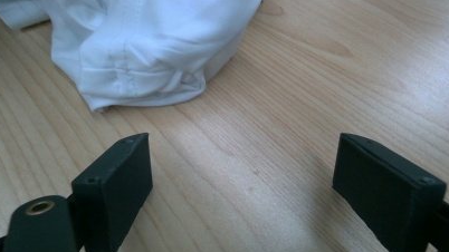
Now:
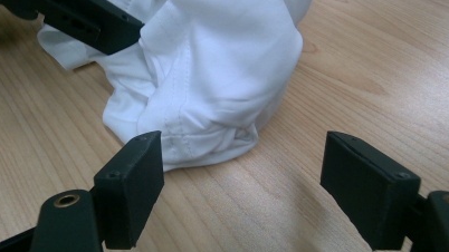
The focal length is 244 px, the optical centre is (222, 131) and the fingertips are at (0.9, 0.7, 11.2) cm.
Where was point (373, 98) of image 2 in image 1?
[337, 60]
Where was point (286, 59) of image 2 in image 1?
[243, 9]
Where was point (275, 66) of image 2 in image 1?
[230, 13]
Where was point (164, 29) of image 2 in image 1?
out of view
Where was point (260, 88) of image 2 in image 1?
[212, 33]
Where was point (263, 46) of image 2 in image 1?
out of view
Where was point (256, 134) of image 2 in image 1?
[203, 81]
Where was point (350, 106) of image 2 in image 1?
[312, 67]
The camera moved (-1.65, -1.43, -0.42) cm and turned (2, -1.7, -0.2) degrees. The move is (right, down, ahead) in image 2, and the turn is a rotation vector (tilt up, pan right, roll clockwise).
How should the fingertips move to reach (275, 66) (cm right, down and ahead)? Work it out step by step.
In image 1: (230, 13)
Lens distortion: small
Corrected for the turn = (230, 13) rotated by (-2, 1.7, 0.2) degrees = (237, 23)
Shift in y = 23 - 66 = -43 px
Pixels from centre = 23 - 131 = -108 px
Depth = (focal length · move down - pixels from centre · move ahead) / shift = (244 · (-1.43) - (-108) · (-0.42)) / (-43) = (-348.92 - 45.36) / (-43) = -394.28 / (-43) = 9.2 cm
Right of the camera = (x - centre x) · depth / focal length = (275 - 222) · 9.2 / 244 = 2.0 cm
Down from the camera = (y - centre y) · depth / focal length = (66 - 131) · 9.2 / 244 = -2.5 cm
Offset = (right, down, depth) - fingertips = (2.0, -2.5, 9.2) - (0.9, 0.7, 11.2) = (1.1, -3.2, -2.0) cm
If I closed now, would that point be between the fingertips? no
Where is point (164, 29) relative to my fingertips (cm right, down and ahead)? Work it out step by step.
In image 1: out of view, so can't triangulate
Depth ≈ 9.5 cm
Right of the camera = (x - centre x) · depth / focal length = (164 - 222) · 9.5 / 244 = -2.3 cm
Down from the camera = (y - centre y) · depth / focal length = (29 - 131) · 9.5 / 244 = -4.0 cm
Offset = (right, down, depth) - fingertips = (-2.3, -4.0, 9.5) - (0.9, 0.7, 11.2) = (-3.2, -4.7, -1.7) cm
If I closed now, would that point be between the fingertips? no
